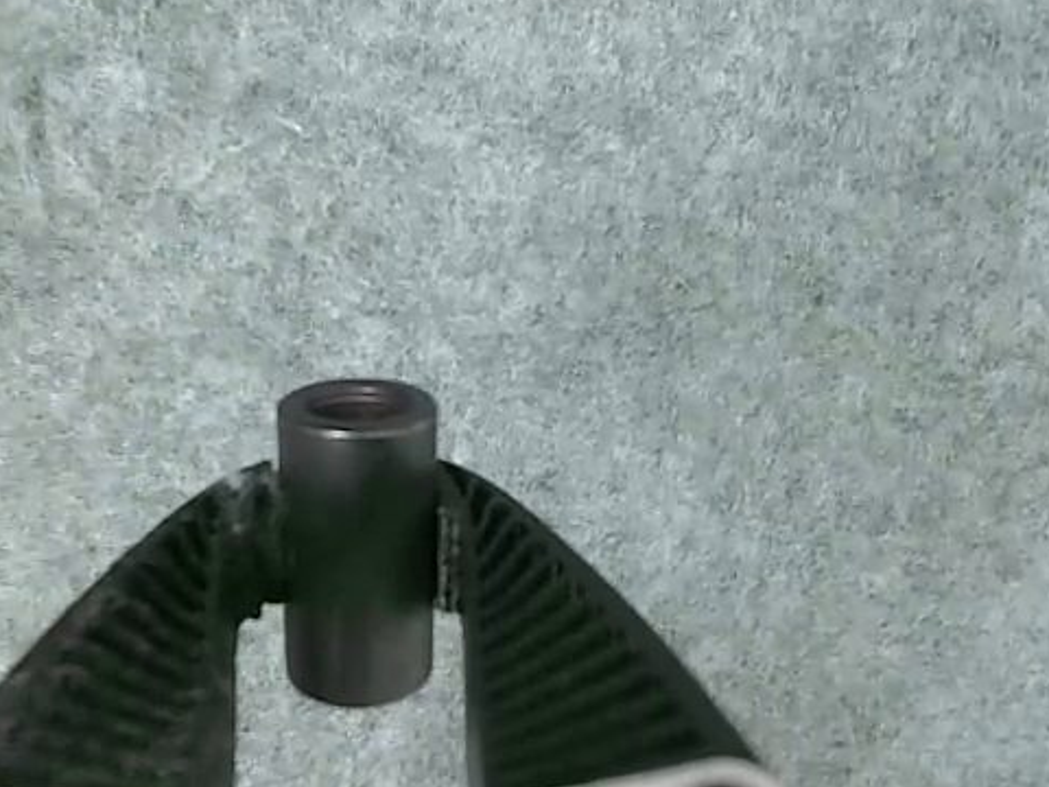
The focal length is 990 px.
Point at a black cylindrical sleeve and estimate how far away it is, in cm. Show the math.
Location: (359, 573)
Edges: (359, 379), (359, 705)
Span in the image = 705 − 379 = 326 px
Physical span ≈ 4.3 cm
Depth = focal length × physical span ÷ span in the image = 990 × 4.3 ÷ 326 = 13.1 cm
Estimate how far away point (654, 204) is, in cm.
21.5
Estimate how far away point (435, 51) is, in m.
0.203
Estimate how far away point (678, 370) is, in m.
0.222
